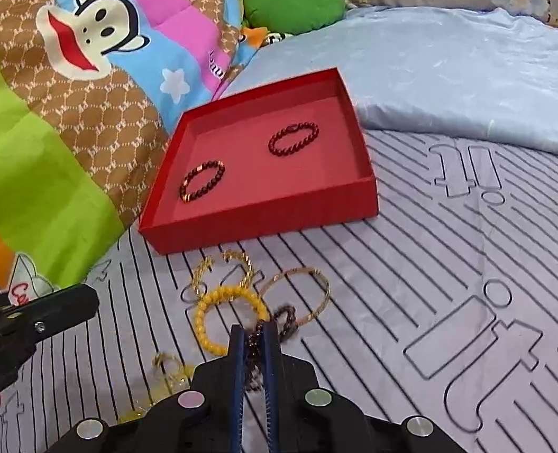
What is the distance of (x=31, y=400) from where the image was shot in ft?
0.768

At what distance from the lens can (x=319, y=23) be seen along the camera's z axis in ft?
2.878

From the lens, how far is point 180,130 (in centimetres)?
44.9

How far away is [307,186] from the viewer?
353mm

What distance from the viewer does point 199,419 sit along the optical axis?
0.068 m

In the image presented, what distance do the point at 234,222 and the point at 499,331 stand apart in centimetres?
24.6

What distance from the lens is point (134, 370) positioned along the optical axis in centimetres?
24.5

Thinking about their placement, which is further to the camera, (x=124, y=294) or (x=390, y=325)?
(x=124, y=294)

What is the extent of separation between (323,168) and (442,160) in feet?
0.466

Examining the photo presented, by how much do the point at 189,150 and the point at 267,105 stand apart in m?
0.134

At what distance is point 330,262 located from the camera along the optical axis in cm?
28.0

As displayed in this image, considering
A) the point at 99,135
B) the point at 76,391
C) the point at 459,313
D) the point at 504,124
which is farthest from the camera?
the point at 99,135

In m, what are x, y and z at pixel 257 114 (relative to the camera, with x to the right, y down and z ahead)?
(-0.031, -0.170, 0.477)

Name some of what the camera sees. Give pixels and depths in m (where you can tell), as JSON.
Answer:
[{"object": "red tray", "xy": [264, 228], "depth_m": 0.314}, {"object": "dark twisted bracelet", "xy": [253, 365]}, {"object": "yellow beaded bracelet", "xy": [223, 292]}, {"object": "thin gold chain", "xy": [168, 365]}]

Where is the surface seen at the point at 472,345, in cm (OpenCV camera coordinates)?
(13.8, 7.9, 19.0)

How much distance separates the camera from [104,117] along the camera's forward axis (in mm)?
397

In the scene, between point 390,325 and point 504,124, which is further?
point 504,124

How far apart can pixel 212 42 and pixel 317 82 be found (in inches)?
10.75
